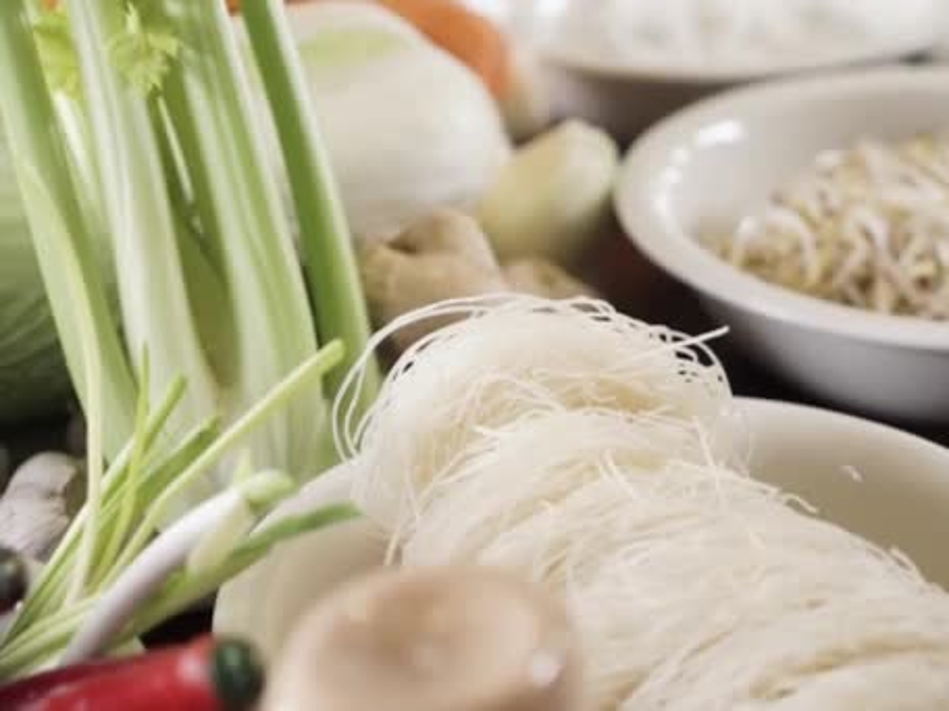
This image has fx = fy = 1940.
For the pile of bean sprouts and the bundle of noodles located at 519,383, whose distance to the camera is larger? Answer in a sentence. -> The pile of bean sprouts is more distant.
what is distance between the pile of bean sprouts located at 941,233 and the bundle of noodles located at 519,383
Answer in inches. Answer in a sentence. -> It's about 7.6 inches.
